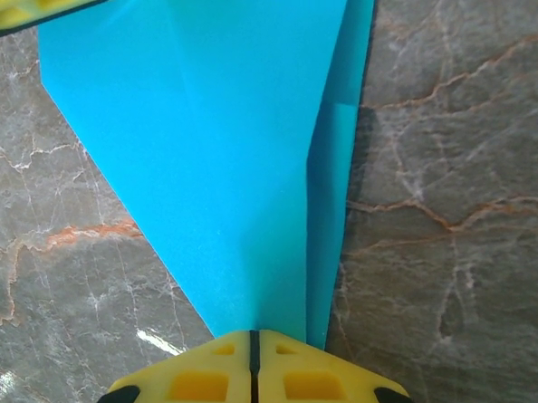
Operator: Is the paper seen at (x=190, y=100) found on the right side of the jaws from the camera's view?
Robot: No
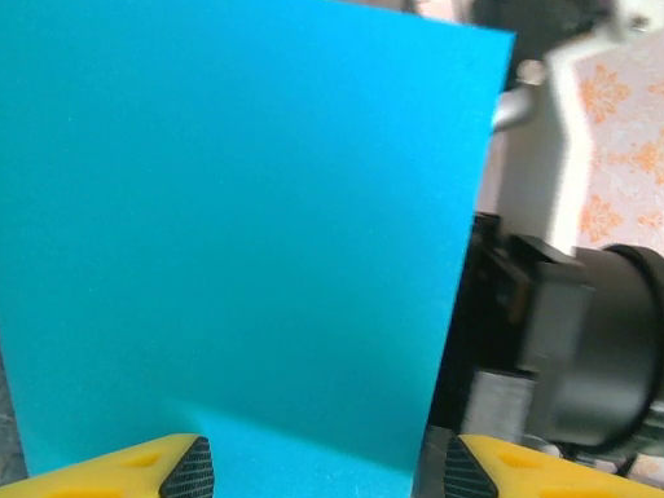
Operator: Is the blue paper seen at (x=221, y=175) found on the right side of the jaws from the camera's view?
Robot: No
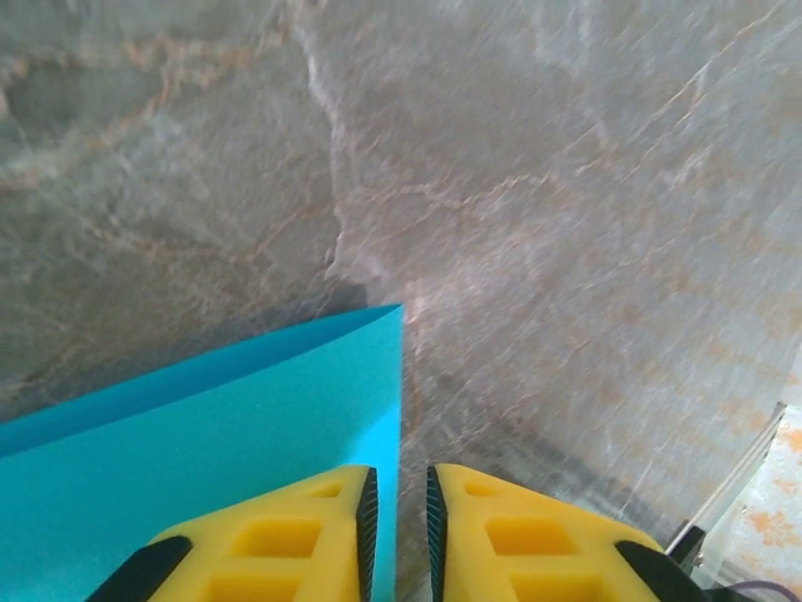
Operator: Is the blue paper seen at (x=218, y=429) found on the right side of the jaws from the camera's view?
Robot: No
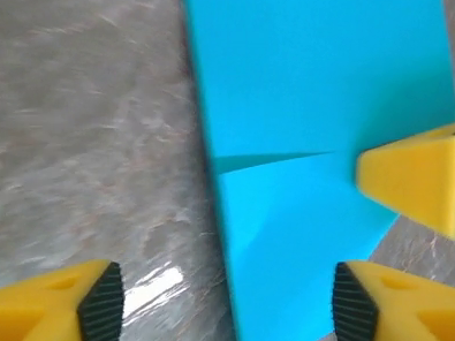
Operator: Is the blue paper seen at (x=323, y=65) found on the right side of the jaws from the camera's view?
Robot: Yes
